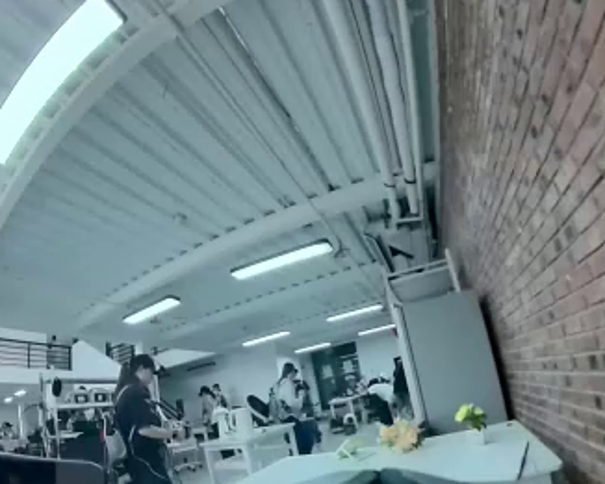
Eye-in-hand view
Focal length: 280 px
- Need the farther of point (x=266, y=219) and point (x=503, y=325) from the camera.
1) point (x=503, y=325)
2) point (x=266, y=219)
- 2
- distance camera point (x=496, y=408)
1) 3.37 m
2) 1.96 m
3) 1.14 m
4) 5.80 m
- 3
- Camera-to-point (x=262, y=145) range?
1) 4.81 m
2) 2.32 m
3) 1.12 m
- 2
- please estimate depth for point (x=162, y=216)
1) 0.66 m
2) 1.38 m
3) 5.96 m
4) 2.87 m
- 4
